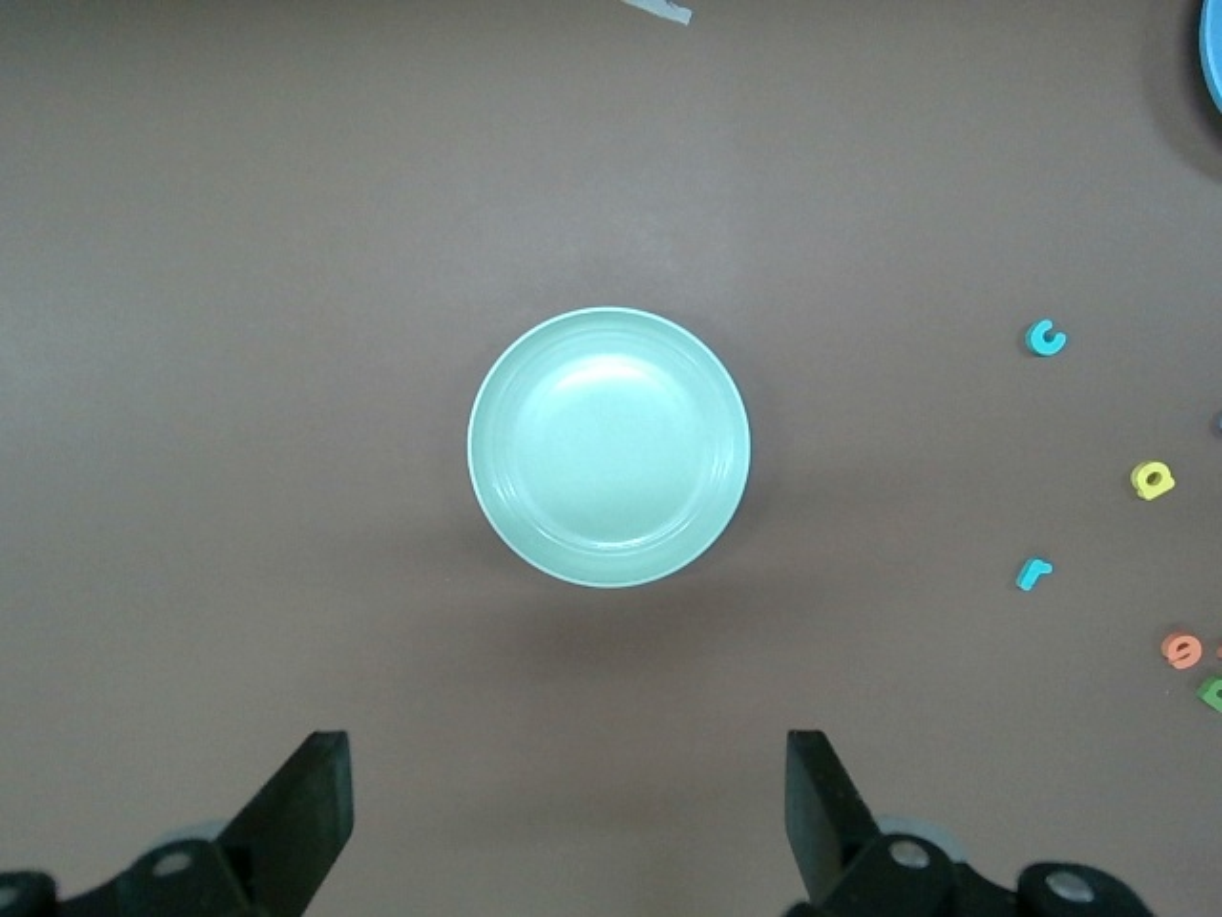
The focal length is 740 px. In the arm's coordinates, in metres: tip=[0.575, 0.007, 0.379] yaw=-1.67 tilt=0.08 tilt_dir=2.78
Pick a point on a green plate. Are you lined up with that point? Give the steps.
Green plate: at (611, 449)
Spot straight below the gripper: (613, 467)
Offset right in the image ≈ -0.001 m
Offset up in the image ≈ 0.012 m
Image right, in the arm's axes = (cos(yaw), sin(yaw)) = (cos(-1.67), sin(-1.67)) = (-0.099, -0.995)
Image up, in the arm's axes = (-sin(yaw), cos(yaw)) = (0.995, -0.099)
Move = offset right · image right + offset up · image up = -0.001 · (-0.099, -0.995) + 0.012 · (0.995, -0.099) = (0.012, 0.000) m
New position = tip + move = (0.575, 0.007) + (0.012, 0.000) = (0.587, 0.007) m
Distance to move = √(0.012² + 0.000²) = 0.012 m
Lined up (within 0.02 m)? 0.012 < 0.02, so yes
